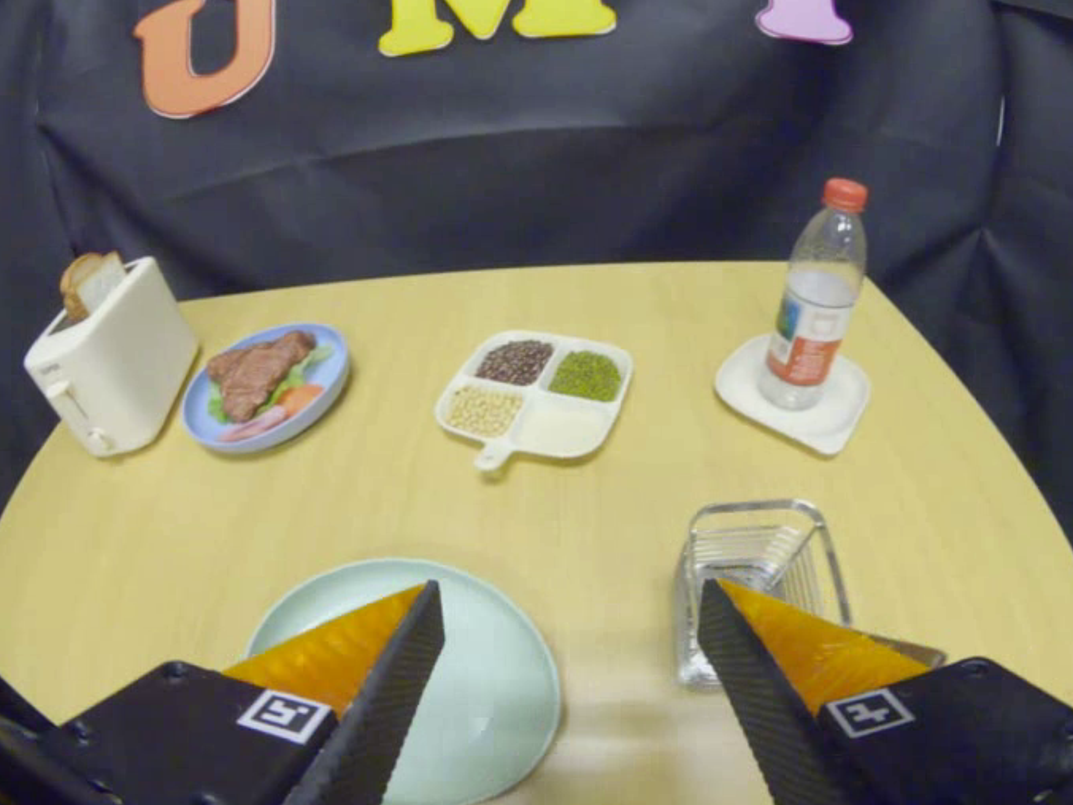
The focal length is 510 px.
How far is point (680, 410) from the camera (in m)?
0.449
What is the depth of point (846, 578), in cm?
29.3
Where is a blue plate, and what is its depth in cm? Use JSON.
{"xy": [323, 402], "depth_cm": 43.0}
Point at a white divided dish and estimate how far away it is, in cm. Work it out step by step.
Pixel: (554, 426)
Edge pixels: (436, 410), (629, 384)
Apparent span = √((629 − 436)² + (410 − 384)²) = 195 px
Real span ≈ 17.5 cm
Distance from the camera = focal length × real span / apparent span = 510 × 17.5 / 195 = 45.8 cm
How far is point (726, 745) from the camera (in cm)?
20.1
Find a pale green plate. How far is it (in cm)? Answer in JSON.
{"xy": [491, 696], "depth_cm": 23.3}
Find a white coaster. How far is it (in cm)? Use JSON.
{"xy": [810, 418], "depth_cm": 42.6}
